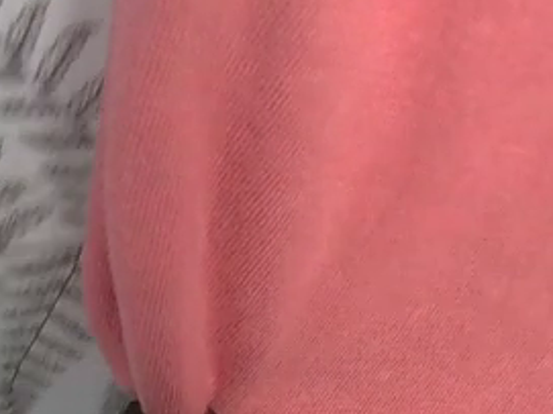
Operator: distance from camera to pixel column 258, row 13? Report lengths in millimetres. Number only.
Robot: 108
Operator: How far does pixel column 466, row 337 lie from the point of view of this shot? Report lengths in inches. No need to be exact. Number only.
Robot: 6
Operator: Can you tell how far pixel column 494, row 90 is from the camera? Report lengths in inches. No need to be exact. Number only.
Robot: 5
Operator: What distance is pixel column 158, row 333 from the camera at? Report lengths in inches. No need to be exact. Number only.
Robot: 5
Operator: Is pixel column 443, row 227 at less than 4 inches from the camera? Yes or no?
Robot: No
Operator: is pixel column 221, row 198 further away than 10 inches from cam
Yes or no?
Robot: No
